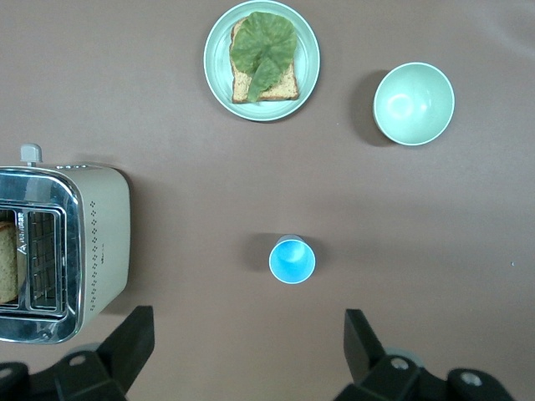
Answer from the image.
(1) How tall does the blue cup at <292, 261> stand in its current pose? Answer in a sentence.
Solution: Its top is 7.0 centimeters up.
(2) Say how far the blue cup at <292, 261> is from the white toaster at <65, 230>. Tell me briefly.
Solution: Around 36.6 centimeters, point to point.
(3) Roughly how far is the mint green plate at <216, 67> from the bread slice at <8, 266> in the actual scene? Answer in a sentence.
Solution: My estimate is 43.8 centimeters.
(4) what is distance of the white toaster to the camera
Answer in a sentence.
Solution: The depth is 43.7 centimeters.
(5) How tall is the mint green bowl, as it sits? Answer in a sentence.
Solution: It's 4.5 centimeters tall.
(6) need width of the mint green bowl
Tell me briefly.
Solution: roughly 13.5 centimeters
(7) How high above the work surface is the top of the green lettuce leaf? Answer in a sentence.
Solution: It reaches 3.7 centimeters.
